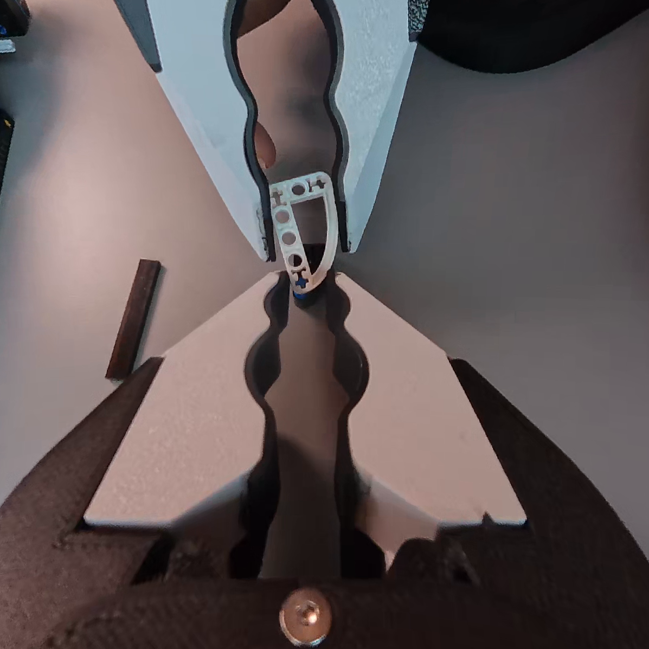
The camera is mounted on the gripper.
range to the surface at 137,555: 5.9cm
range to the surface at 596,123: 19.3cm
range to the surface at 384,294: 16.7cm
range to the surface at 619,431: 14.9cm
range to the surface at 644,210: 17.8cm
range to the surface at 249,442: 7.6cm
